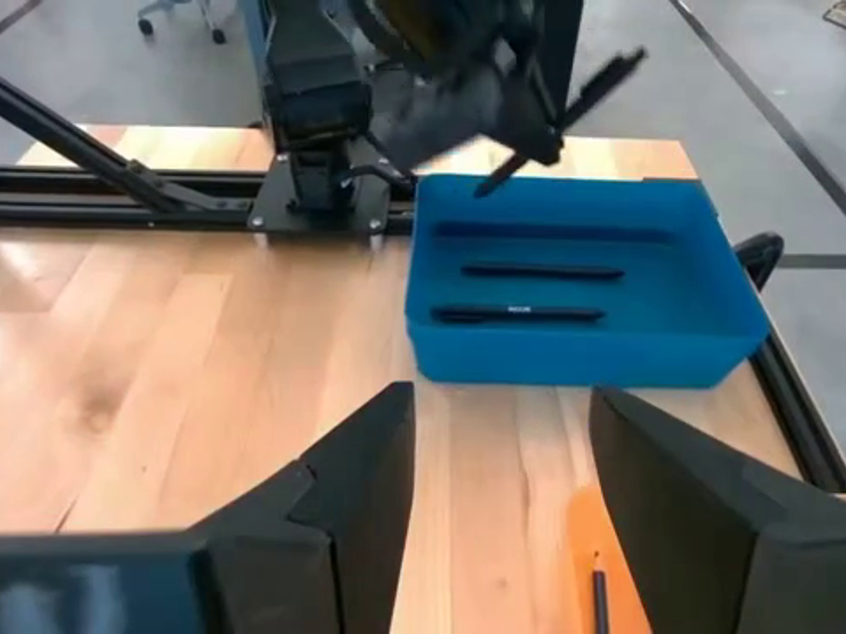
In the picture, would the dark pencil @ (598,571) be moved right or left to get to the black pen @ (453,314)? Format: JSON -> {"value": "left"}
The black pen @ (453,314) won't move. To reach it, does the dark pencil @ (598,571) go up or down in the image? Format: JSON -> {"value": "up"}
